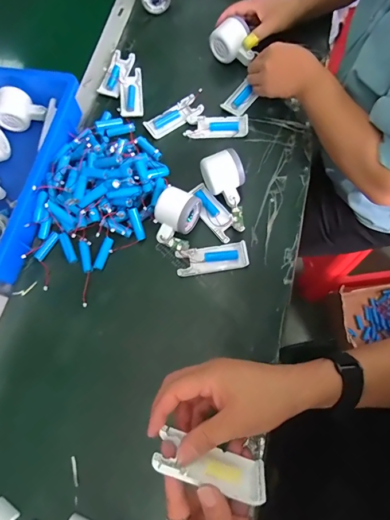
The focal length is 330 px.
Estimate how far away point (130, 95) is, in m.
0.586
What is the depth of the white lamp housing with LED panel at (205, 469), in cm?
30.2
